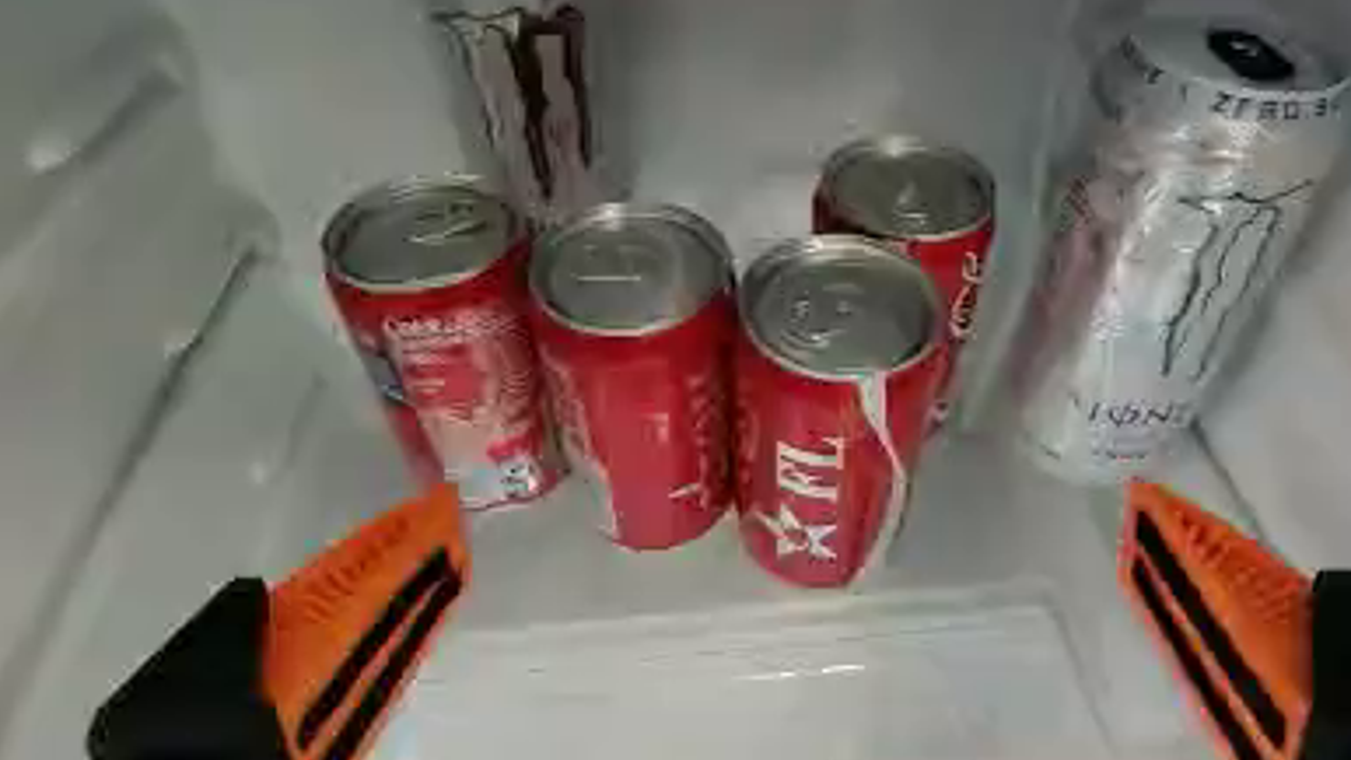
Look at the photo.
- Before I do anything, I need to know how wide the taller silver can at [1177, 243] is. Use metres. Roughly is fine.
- about 0.06 metres
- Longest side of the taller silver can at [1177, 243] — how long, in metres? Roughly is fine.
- about 0.15 metres
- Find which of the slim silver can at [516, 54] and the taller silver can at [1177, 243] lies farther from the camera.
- the slim silver can
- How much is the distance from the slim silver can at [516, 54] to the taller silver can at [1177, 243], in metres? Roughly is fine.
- about 0.21 metres
